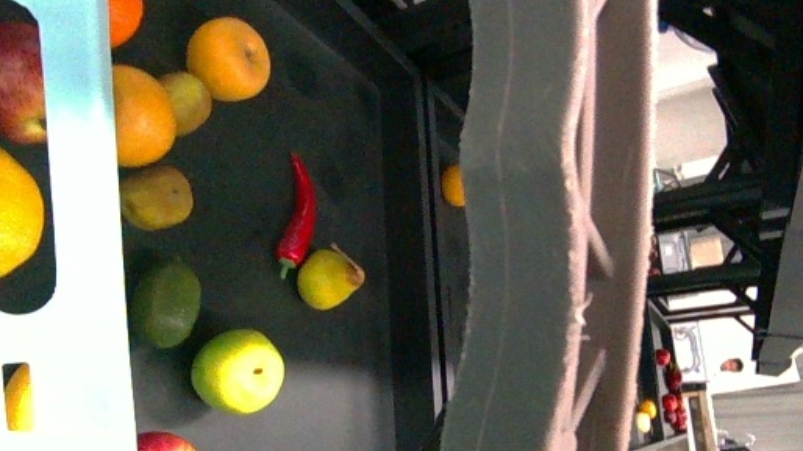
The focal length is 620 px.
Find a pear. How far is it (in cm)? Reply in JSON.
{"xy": [331, 278], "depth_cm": 73.5}
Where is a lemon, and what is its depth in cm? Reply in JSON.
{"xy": [2, 208], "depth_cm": 40.4}
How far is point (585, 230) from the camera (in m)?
0.06
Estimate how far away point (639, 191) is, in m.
0.07
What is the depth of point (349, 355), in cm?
81.9
